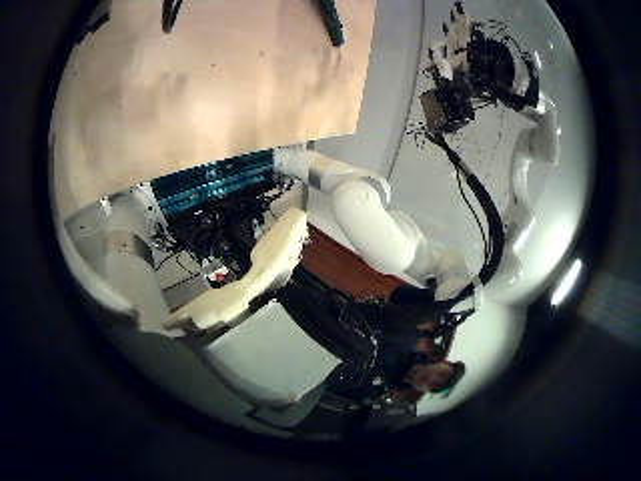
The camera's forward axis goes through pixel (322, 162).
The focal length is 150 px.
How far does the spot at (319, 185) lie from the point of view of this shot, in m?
0.371 m
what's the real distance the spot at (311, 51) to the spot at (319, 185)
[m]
0.352 m
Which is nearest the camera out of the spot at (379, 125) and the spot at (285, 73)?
the spot at (285, 73)
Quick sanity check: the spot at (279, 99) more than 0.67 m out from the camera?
nope
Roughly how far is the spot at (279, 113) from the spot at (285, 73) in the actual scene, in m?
0.097 m
